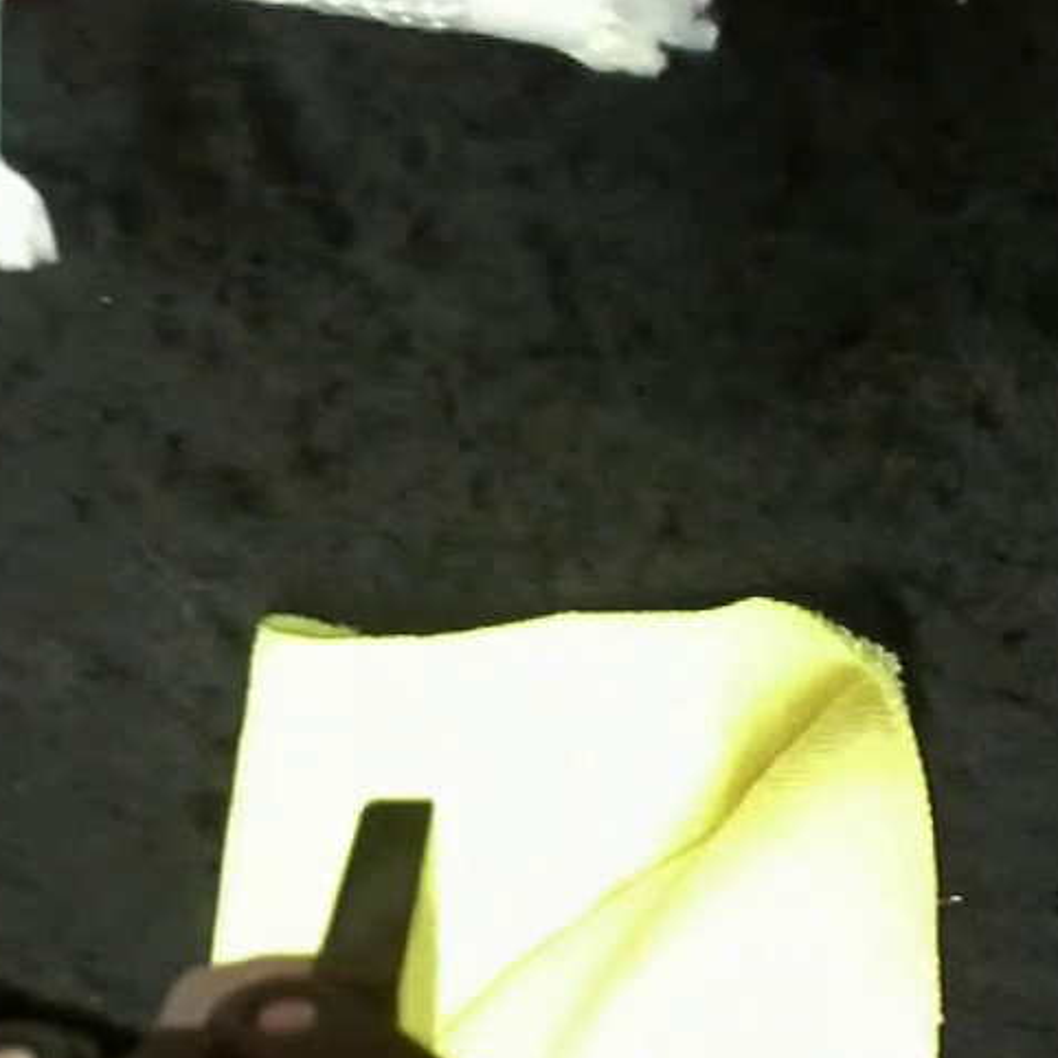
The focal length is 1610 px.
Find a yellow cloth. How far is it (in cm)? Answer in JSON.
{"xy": [677, 938], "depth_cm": 32.1}
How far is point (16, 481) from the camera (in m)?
0.317
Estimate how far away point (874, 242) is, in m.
0.294
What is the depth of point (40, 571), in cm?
32.5
